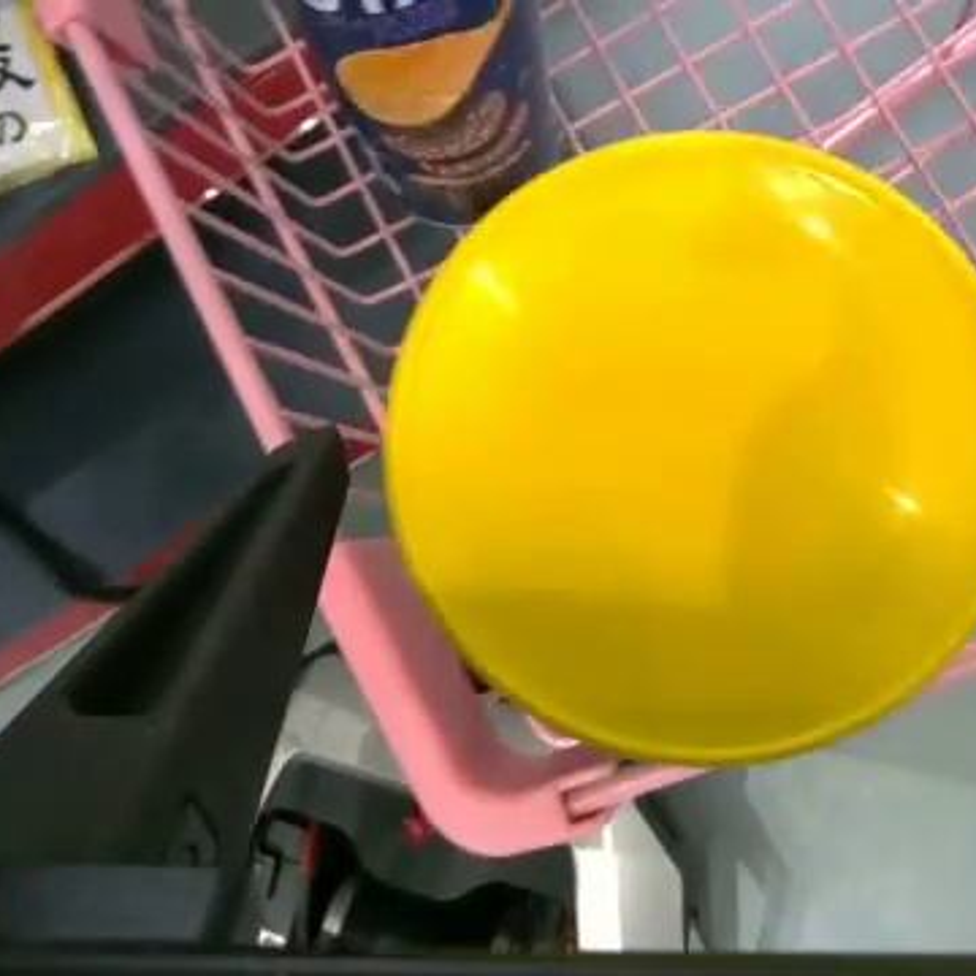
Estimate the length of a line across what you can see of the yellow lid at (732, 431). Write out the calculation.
True span ~ 7.7 cm
Edges: (442, 625), (975, 270)
Span in pixels = sqrt((975 - 442)**2 + (625 - 270)**2) = 640 px
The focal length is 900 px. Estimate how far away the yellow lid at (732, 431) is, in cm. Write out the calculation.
Distance from the camera = focal length * true span / span in pixels = 900 * 7.7 / 640 = 10.8 cm
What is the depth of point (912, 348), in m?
0.10
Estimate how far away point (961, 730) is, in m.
0.86
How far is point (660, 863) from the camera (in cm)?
75.2
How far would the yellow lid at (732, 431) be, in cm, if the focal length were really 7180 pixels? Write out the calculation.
Distance from the camera = focal length * true span / span in pixels = 7180 * 7.7 / 640 = 86.4 cm
